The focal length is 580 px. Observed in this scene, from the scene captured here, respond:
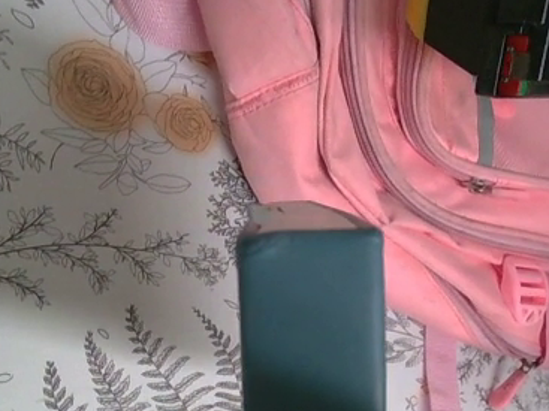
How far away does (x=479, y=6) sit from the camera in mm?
224

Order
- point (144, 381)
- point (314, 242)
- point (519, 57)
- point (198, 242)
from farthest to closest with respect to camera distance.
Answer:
point (198, 242)
point (144, 381)
point (519, 57)
point (314, 242)

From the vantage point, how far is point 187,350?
248 mm

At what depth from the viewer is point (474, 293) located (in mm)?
305

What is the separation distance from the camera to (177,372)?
0.798ft

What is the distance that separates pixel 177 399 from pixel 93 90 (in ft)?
0.44

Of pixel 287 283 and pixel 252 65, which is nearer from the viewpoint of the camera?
pixel 287 283

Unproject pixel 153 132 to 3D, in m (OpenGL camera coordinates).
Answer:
(-0.052, 0.031, -0.261)

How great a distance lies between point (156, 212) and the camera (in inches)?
9.98

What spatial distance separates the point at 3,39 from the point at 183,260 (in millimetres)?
110

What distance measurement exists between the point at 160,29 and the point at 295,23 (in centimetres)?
6.4

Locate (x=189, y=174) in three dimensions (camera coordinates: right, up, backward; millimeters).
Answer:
(-38, 14, -267)

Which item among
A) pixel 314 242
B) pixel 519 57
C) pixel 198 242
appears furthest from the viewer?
pixel 198 242

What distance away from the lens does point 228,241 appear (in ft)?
0.89

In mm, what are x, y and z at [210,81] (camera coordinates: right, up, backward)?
(-30, 58, -284)

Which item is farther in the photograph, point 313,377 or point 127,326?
point 127,326

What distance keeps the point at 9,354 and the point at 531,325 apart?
0.27m

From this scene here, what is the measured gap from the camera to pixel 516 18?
0.20m

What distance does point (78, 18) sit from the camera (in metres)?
0.25

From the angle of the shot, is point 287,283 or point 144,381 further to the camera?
point 144,381

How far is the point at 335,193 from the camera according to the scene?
0.27 metres

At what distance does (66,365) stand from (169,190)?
0.278 ft
